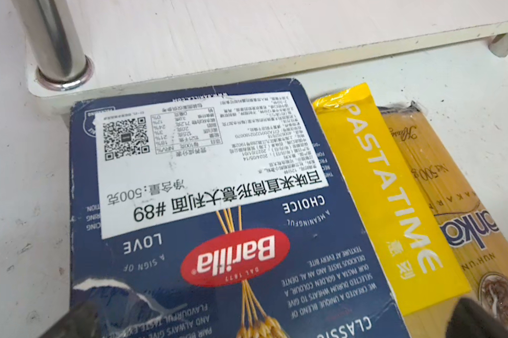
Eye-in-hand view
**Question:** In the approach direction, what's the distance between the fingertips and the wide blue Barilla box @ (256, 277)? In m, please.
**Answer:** 0.05

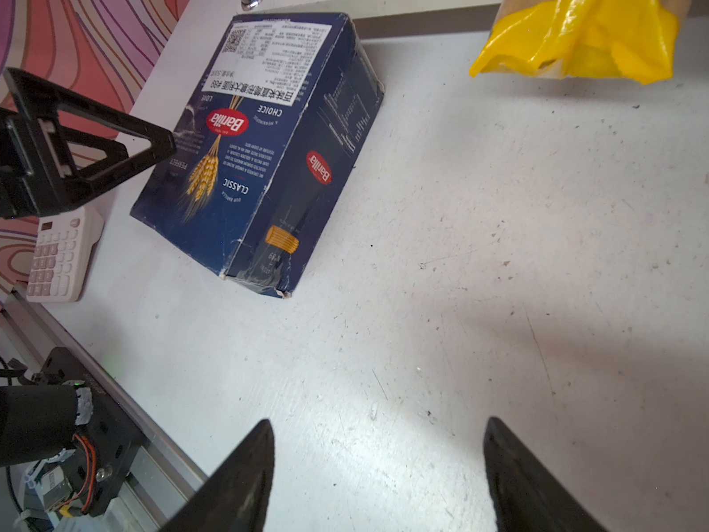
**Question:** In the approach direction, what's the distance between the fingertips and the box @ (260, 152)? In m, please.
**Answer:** 0.16

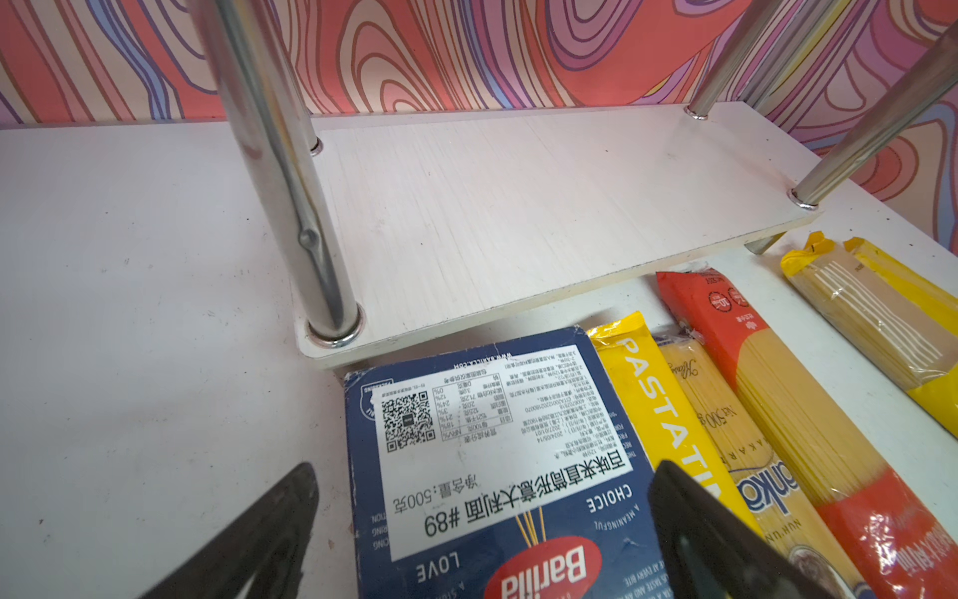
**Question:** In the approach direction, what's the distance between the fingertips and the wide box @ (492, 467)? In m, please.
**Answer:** 0.04

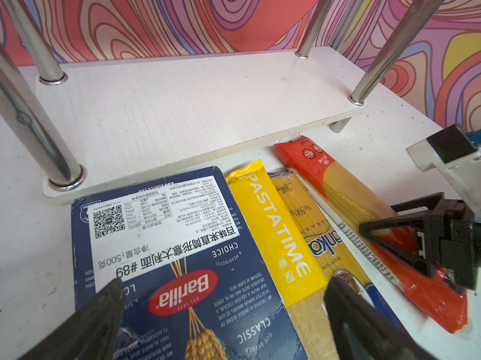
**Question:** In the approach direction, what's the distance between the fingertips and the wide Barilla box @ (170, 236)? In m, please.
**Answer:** 0.07

